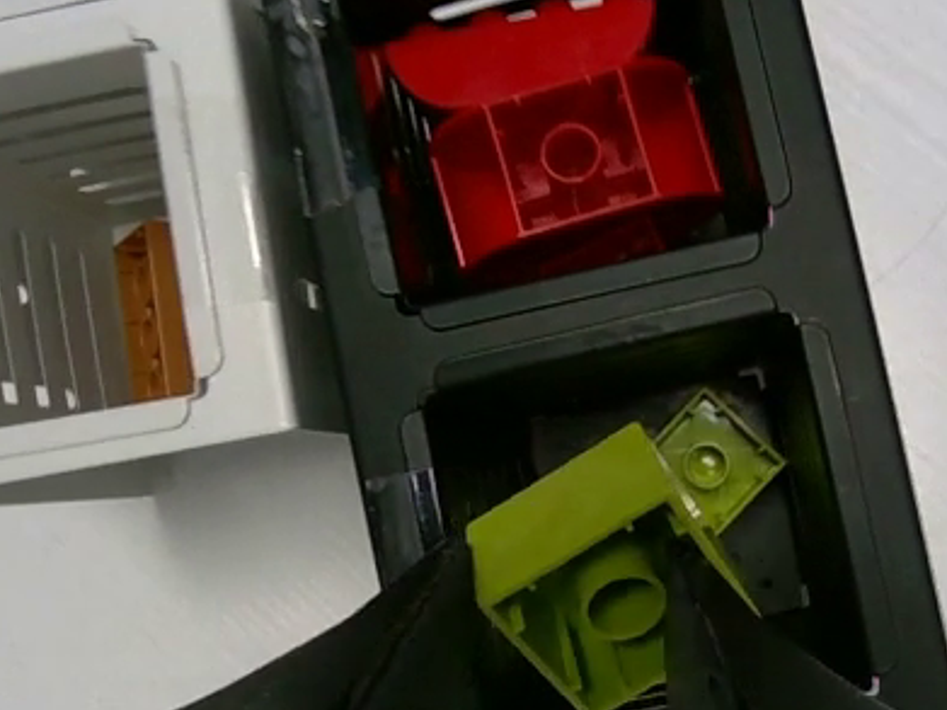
<question>Check: the black container at pixel (475, 384) lies to the left of the end effector?</question>
<answer>yes</answer>
<question>Would moving the gripper 7 centimetres in its pointing direction leave it still before the black container at pixel (475, 384)?</question>
<answer>no</answer>
